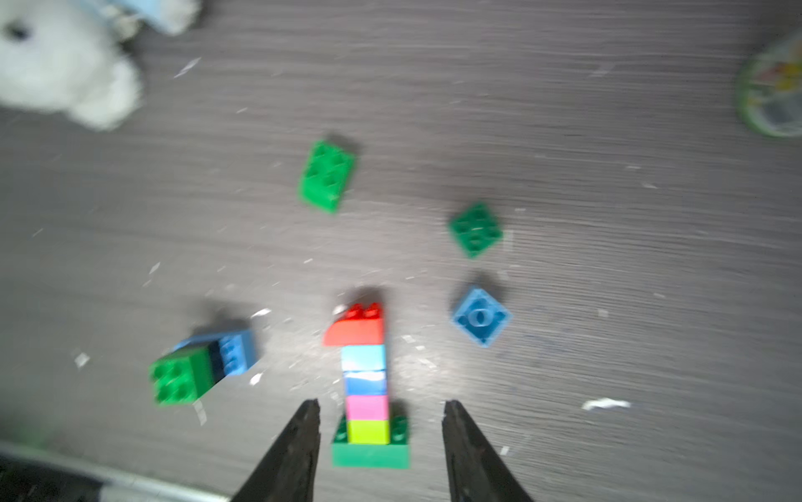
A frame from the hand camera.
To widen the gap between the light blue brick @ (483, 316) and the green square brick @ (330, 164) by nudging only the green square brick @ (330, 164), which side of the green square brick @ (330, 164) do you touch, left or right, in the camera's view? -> right
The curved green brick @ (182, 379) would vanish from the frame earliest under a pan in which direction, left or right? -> right
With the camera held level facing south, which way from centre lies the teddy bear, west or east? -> east
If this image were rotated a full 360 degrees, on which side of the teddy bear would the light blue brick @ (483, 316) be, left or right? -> right
